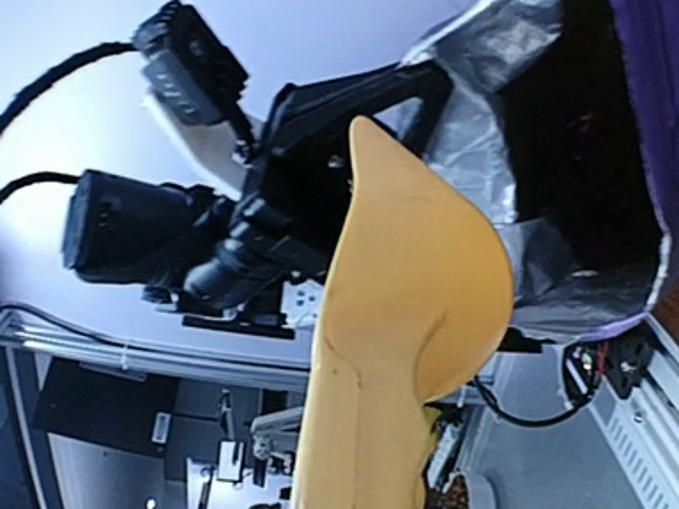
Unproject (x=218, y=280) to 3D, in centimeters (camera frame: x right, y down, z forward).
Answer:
(-6.8, 1.5, 33.5)

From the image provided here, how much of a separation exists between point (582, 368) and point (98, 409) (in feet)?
2.33

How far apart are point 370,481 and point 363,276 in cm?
4.7

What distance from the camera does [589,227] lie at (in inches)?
10.48

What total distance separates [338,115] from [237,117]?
0.05 m

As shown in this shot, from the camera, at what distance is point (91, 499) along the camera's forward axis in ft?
13.72

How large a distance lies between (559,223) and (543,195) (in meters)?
0.02

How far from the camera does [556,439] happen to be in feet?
2.02

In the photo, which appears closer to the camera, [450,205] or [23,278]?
[450,205]

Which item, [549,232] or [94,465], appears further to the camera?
[94,465]

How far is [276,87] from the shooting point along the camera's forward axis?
0.67 metres

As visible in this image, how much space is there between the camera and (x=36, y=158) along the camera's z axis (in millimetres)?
690

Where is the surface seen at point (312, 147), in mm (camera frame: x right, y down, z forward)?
(-12, -46, 254)

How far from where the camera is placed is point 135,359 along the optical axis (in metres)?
0.80

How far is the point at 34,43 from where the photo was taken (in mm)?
629

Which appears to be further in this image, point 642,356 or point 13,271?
point 13,271

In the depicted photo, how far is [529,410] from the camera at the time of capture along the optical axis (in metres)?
0.70

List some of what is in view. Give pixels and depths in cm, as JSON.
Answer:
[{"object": "scoop", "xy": [391, 303], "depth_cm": 12.1}]
